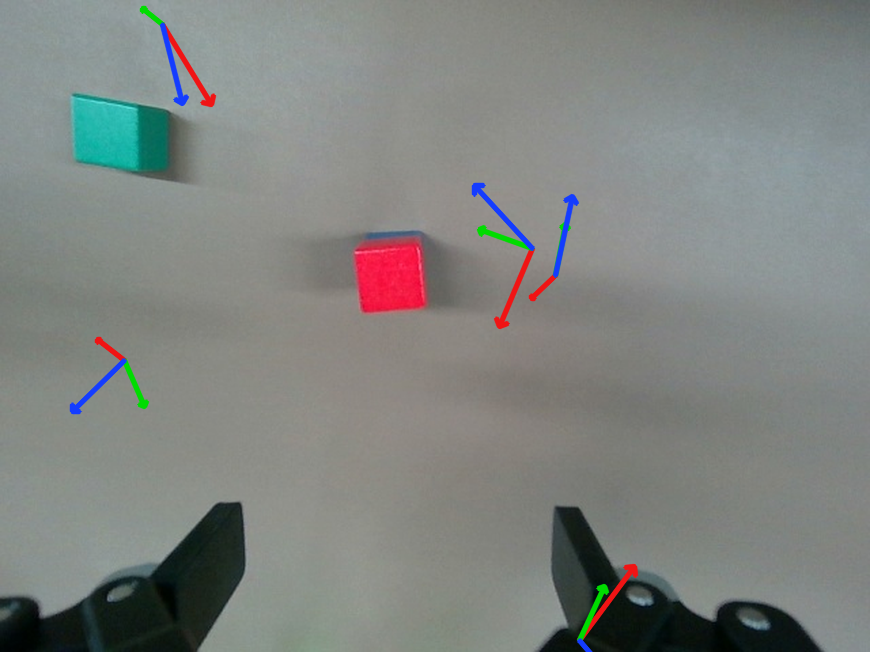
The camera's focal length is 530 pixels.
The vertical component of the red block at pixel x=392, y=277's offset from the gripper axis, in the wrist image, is 7 centimeters up.
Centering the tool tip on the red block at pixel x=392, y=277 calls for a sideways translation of 2 centimeters left.
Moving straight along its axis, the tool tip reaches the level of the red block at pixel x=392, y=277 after 24 centimeters.
